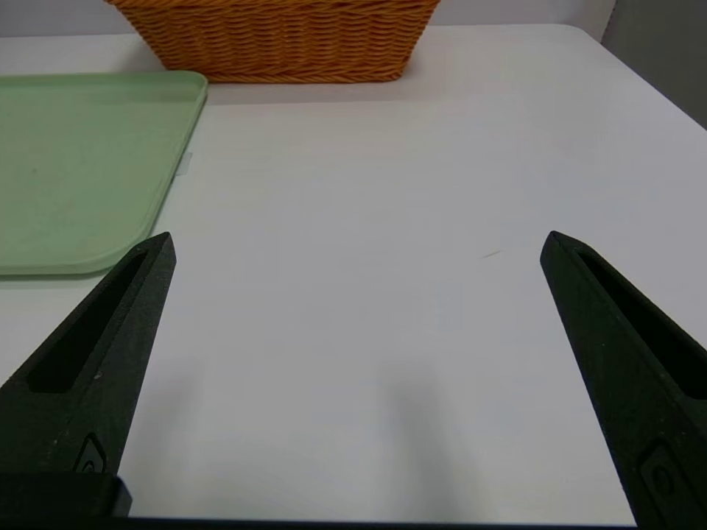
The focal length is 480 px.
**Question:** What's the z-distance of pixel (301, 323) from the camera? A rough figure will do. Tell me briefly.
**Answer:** Maybe 24 cm.

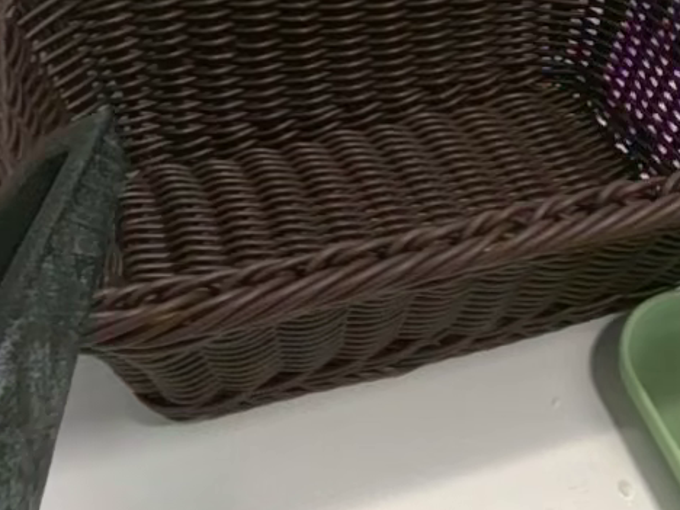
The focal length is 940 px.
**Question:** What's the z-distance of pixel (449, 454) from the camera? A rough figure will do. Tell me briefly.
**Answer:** Maybe 33 cm.

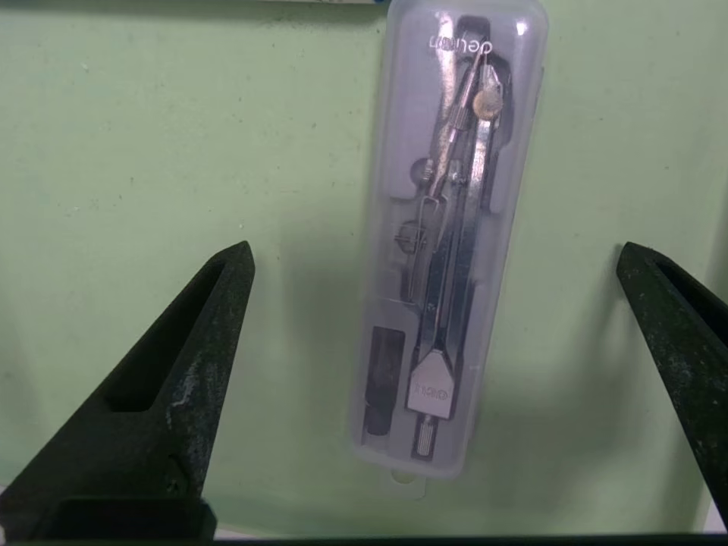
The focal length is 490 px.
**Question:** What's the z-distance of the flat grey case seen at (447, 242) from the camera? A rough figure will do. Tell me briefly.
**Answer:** Maybe 12 cm.

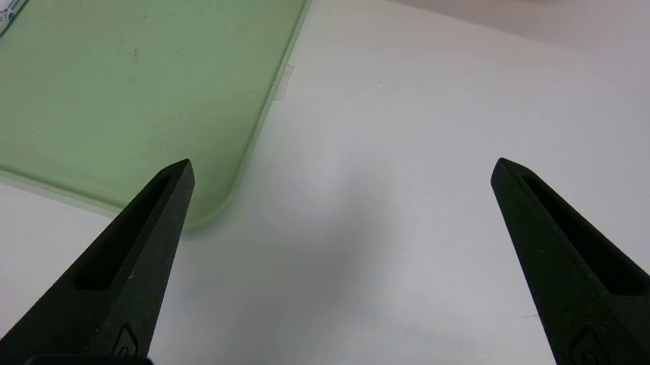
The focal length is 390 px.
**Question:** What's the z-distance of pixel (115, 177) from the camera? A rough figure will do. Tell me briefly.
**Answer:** Maybe 24 cm.

